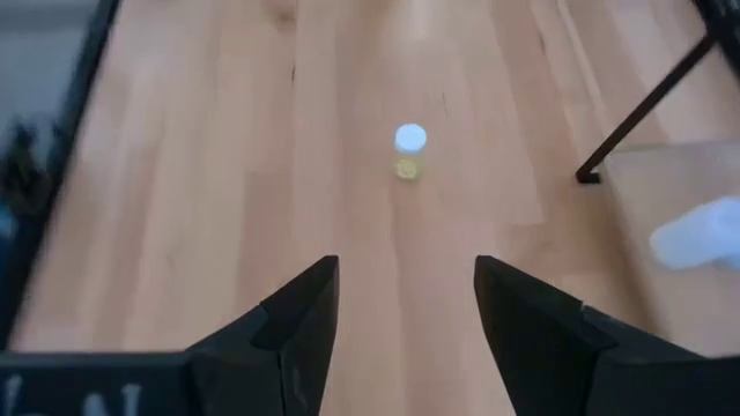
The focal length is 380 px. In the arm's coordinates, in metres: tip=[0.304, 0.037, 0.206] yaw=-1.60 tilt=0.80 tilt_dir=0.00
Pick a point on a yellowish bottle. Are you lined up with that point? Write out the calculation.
Yellowish bottle: at (412, 133)
Going straight down, the gripper lands at: (391, 343)
Gap right in the picture ≈ 0.020 m
Gap up in the picture ≈ 0.161 m
Picture right, in the arm's axes = (cos(yaw), sin(yaw)) = (cos(-1.60), sin(-1.60)) = (-0.029, -1.000)
Picture up, in the arm's axes = (-sin(yaw), cos(yaw)) = (1.000, -0.029)
Move = gap right × picture right + gap up × picture up = 0.020 × (-0.029, -1.000) + 0.161 × (1.000, -0.029) = (0.160, -0.025) m
Target = tip + move = (0.304, 0.037) + (0.160, -0.025) = (0.464, 0.012) m
Distance to move = √(0.160² + (-0.025)²) = 0.162 m
Lined up (within 0.02 m)? 0.162 ≥ 0.02, so no
